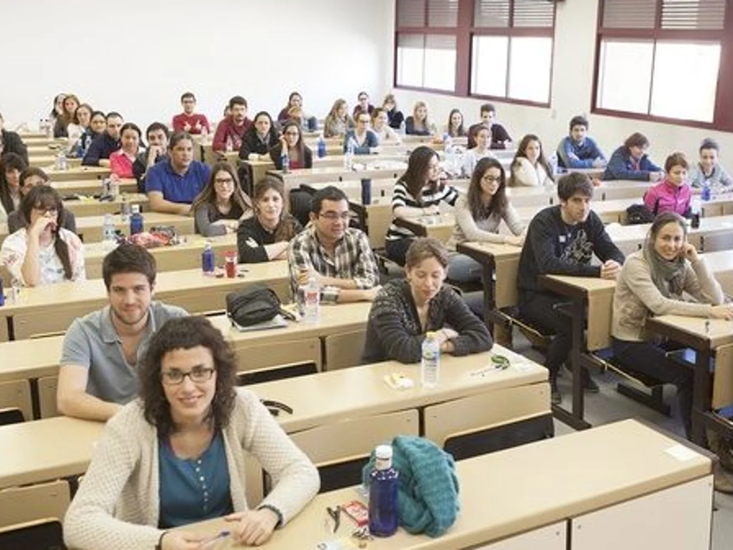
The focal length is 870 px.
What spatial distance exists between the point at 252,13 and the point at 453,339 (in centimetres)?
1325

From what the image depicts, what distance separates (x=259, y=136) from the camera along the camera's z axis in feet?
32.1

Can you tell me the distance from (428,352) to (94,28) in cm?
1295

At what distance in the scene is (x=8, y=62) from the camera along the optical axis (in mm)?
14094

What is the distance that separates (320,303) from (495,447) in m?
1.31

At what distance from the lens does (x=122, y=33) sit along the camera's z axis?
14.7m

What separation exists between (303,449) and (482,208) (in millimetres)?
3287

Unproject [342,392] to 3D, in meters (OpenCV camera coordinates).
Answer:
(-0.09, 0.42, 3.12)

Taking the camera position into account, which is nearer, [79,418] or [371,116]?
[79,418]

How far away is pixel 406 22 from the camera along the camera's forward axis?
15937mm

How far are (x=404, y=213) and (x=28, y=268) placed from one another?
281cm

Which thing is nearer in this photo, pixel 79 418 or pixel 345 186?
pixel 79 418

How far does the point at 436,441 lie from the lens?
3.16 m

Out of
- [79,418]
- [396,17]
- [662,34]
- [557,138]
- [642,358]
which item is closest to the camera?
[79,418]

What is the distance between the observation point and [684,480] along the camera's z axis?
101 inches

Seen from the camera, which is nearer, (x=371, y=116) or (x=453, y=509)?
(x=453, y=509)

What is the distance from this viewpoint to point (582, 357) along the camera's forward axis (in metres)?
4.58

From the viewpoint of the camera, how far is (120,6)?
14600 mm

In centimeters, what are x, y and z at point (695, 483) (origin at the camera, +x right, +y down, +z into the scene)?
(100, 63, 258)

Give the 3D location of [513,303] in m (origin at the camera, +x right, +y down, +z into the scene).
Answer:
(0.91, 0.18, 5.36)

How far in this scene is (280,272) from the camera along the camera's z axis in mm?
4874

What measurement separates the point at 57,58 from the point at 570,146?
29.2 ft

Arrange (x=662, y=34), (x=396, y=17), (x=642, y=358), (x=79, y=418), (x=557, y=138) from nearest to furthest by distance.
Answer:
(x=79, y=418) → (x=642, y=358) → (x=662, y=34) → (x=557, y=138) → (x=396, y=17)
